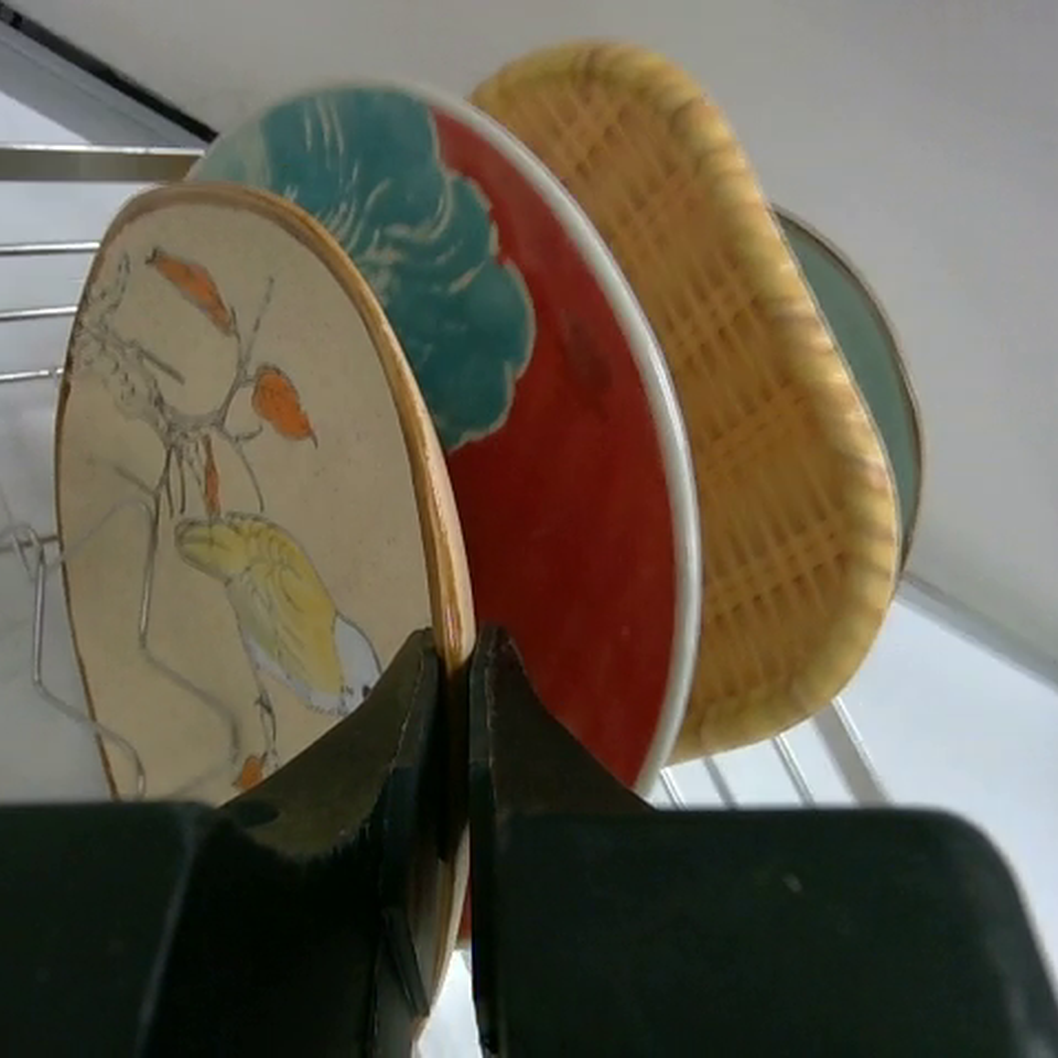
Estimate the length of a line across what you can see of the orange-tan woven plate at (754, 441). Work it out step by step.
Physical size ~ 17.6 cm
Edge pixels: (606, 44), (813, 709)
Apparent size = sqrt((813 - 606)**2 + (709 - 44)**2) = 696 px
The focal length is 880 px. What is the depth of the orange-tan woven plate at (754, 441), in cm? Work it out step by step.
Depth = focal length * physical size / apparent size = 880 * 17.6 / 696 = 22.3 cm
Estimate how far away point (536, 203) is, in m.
0.171
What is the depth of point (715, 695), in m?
0.229
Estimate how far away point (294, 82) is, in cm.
39.2
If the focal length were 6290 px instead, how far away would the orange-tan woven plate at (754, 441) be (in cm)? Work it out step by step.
Depth = focal length * physical size / apparent size = 6290 * 17.6 / 696 = 159.1 cm
